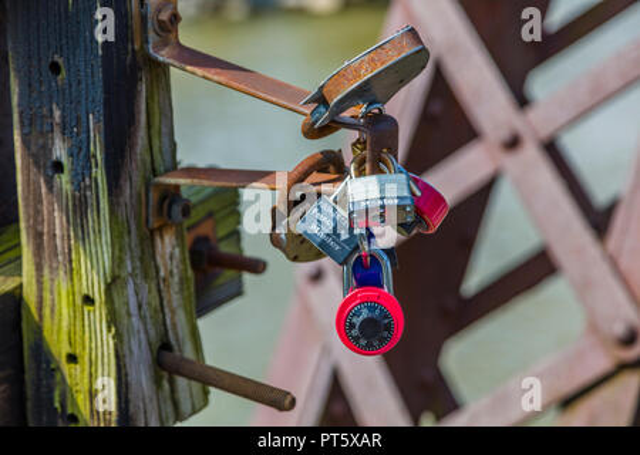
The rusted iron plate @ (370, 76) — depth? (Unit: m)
About 0.978 metres from the camera.
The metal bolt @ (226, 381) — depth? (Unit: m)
About 1.165 metres from the camera.
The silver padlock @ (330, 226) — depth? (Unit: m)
About 1.031 metres from the camera.
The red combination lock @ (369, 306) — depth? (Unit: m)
About 1.013 metres from the camera.
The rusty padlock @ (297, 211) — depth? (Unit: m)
About 1.078 metres from the camera.
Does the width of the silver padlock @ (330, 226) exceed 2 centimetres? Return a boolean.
true
